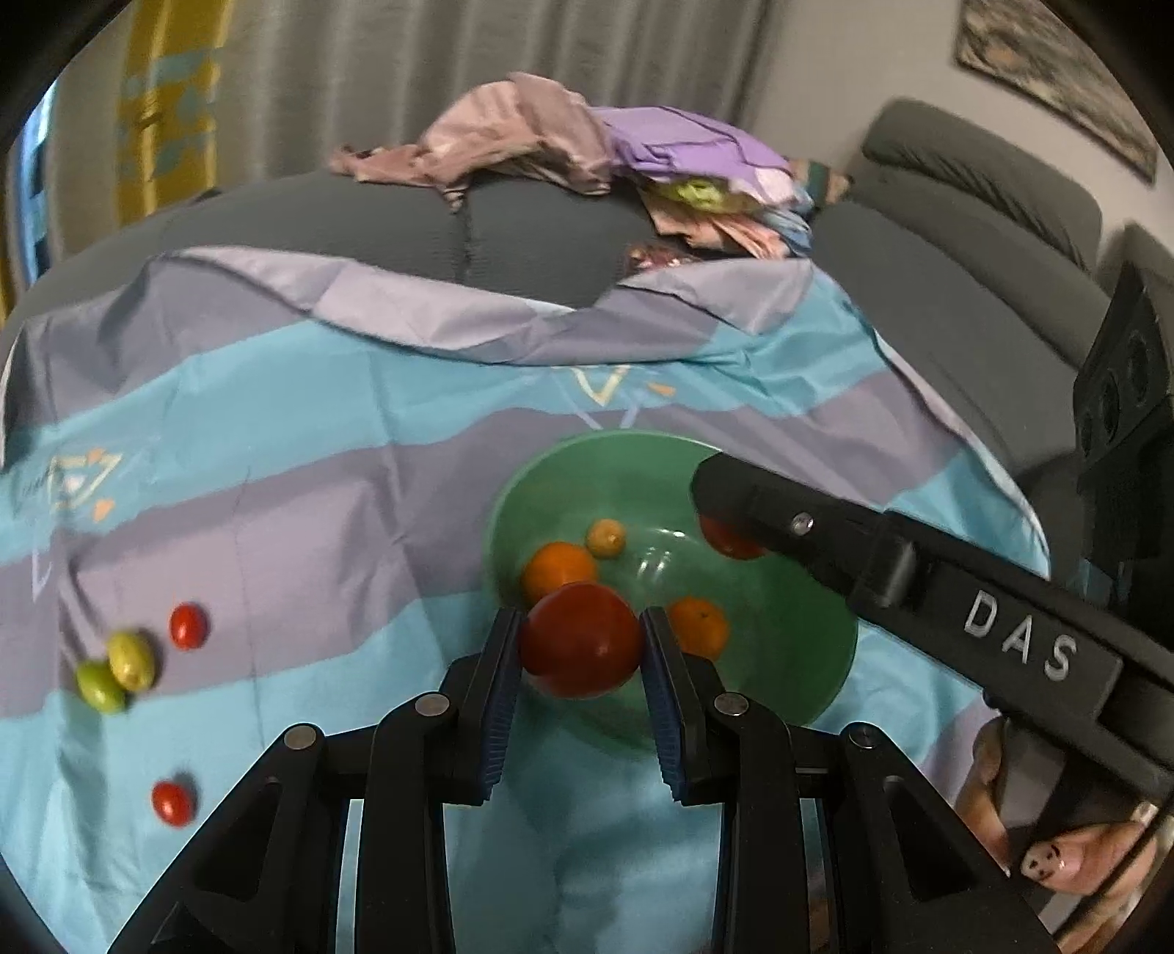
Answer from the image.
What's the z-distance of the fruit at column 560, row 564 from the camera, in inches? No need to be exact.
Roughly 10 inches
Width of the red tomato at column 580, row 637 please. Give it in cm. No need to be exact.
Roughly 3 centimeters
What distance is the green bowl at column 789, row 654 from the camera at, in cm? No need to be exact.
Roughly 25 centimeters
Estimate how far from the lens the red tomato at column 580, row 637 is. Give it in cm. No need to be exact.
Roughly 10 centimeters
